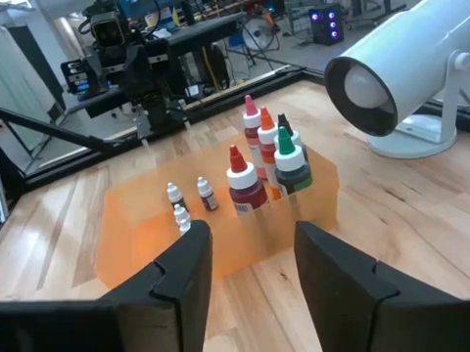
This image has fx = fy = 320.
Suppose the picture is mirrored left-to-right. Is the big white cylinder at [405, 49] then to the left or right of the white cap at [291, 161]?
left
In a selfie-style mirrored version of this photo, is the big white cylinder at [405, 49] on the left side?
yes
